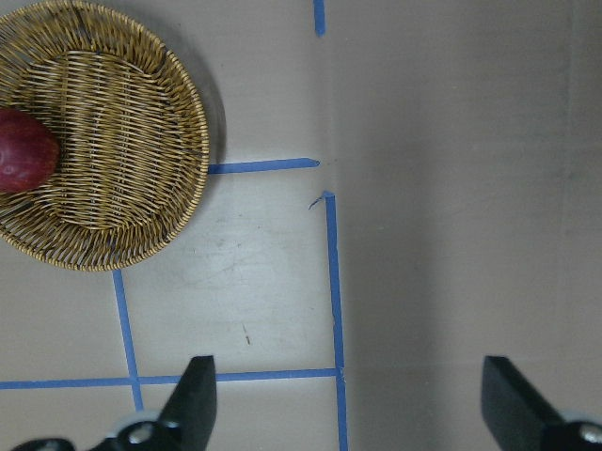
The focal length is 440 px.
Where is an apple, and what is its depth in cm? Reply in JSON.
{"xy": [30, 149], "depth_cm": 40.4}
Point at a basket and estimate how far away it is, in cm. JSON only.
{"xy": [118, 99], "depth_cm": 43.7}
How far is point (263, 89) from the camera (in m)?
0.436
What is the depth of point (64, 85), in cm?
43.6
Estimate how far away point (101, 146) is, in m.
0.449
